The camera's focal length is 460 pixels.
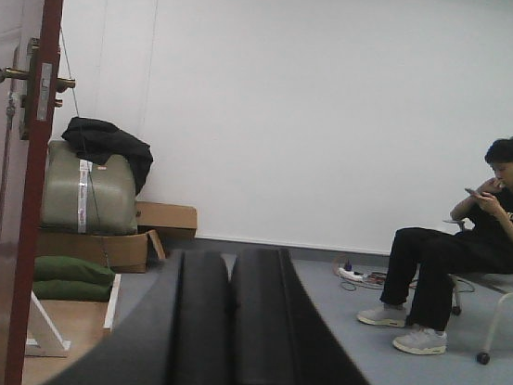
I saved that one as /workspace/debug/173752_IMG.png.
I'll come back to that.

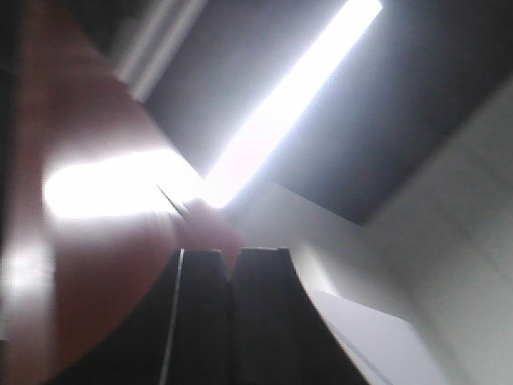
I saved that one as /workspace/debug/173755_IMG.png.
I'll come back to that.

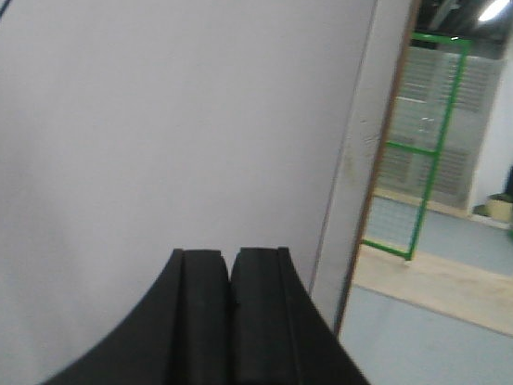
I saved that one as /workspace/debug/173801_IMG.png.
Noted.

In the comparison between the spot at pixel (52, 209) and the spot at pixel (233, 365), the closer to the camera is the spot at pixel (233, 365).
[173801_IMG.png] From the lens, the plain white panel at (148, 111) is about 0.56 metres away.
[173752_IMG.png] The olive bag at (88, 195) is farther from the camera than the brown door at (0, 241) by 1.70 metres.
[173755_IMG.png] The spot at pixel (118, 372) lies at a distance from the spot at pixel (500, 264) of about 2.54 metres.
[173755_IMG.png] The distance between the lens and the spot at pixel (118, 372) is 0.07 metres.
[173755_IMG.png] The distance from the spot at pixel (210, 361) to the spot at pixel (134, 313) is 0.02 metres.
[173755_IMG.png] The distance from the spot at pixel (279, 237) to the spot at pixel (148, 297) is 2.14 metres.
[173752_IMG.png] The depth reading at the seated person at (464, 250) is 2.54 metres.
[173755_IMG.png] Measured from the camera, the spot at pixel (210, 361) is 0.08 metres away.
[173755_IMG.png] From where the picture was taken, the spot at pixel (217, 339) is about 0.08 metres away.
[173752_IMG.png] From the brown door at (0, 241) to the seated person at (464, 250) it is 2.24 metres.
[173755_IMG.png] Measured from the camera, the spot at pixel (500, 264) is 2.30 metres away.
